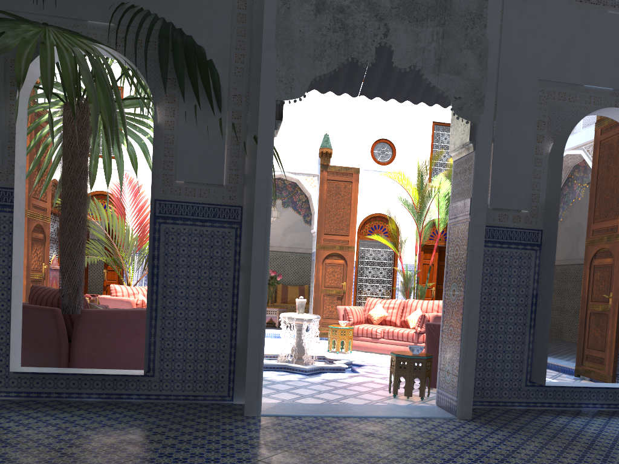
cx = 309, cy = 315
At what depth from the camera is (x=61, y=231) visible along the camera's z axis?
3147 millimetres

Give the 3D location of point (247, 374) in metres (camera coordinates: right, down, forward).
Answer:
(-0.32, 0.30, 2.71)

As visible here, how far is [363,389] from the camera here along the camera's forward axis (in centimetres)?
407

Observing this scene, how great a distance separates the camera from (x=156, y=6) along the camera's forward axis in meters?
2.79

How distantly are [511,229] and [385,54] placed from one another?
140 centimetres

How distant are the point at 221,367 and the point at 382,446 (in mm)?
1079

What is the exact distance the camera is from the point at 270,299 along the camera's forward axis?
336 inches

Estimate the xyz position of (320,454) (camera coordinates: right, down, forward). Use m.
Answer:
(0.04, 0.57, 2.16)

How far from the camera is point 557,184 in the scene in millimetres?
3114

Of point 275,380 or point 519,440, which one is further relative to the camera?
point 275,380

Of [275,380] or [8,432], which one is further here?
[275,380]

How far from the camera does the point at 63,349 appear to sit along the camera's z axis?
338 centimetres

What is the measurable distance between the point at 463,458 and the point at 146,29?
265 centimetres

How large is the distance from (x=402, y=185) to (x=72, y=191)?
562 centimetres

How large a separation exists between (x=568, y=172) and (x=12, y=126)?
5.64m

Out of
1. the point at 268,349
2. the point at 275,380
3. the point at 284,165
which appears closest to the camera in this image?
the point at 275,380

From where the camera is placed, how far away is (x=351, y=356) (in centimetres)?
610

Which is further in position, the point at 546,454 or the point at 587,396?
the point at 587,396

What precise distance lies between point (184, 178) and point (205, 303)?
69 cm

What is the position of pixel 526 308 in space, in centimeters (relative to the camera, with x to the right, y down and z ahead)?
(133, -4, 325)

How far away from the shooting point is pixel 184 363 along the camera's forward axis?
2934mm

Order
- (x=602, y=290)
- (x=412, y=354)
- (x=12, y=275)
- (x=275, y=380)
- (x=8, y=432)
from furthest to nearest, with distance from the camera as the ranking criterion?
1. (x=602, y=290)
2. (x=275, y=380)
3. (x=412, y=354)
4. (x=12, y=275)
5. (x=8, y=432)

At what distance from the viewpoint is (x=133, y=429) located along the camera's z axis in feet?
7.78
